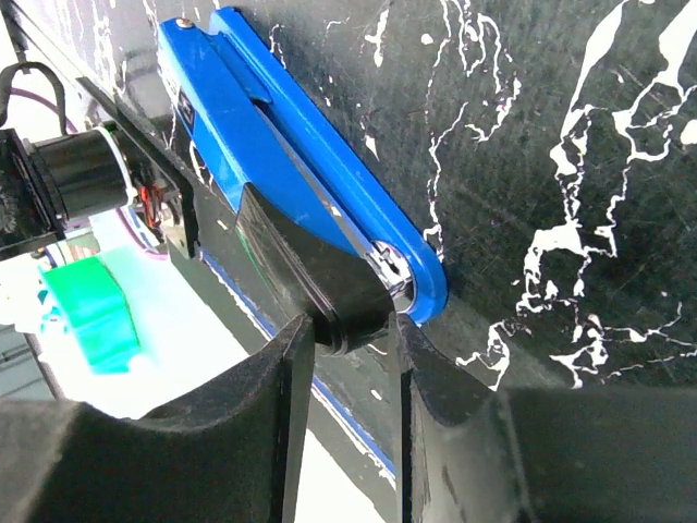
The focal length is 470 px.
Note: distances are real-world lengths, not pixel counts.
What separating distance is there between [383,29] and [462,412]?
117mm

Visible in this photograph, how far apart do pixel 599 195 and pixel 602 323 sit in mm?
35

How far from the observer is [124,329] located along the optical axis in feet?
2.409

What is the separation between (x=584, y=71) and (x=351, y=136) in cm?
8.7

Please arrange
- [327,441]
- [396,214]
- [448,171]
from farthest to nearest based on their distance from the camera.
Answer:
[327,441] > [396,214] > [448,171]

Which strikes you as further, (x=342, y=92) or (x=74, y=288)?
(x=74, y=288)

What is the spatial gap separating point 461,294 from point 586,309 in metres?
0.044

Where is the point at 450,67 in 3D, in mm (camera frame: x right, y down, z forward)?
(28, -54, 129)

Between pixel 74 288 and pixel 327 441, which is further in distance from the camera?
pixel 74 288

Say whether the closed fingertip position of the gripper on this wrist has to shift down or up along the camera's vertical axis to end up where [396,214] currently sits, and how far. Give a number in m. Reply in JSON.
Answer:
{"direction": "up", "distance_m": 0.036}

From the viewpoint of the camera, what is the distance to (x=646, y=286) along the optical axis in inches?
4.28

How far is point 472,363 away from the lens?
0.554ft

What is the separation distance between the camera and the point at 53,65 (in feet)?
1.613

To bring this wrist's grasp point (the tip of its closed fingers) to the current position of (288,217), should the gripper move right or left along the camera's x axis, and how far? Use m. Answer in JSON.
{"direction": "left", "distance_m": 0.020}

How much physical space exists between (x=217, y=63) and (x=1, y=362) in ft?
9.061

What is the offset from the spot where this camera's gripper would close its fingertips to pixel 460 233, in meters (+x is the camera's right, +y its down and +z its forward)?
(0.035, -0.028, 0.000)

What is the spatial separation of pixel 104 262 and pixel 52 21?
38.2 centimetres

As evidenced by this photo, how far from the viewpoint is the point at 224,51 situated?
0.642 ft

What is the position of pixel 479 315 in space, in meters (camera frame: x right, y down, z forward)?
(0.044, 0.018, 0.156)

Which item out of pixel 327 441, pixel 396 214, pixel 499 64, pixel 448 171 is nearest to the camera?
pixel 499 64

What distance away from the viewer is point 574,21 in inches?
3.93

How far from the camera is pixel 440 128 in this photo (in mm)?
139

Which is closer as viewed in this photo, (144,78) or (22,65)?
(144,78)

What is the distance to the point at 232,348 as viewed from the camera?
388 mm

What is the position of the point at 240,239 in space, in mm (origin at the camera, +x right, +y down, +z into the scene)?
(-66, -14, 296)

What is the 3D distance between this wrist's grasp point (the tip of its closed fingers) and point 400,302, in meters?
0.025

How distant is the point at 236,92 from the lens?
0.182 metres
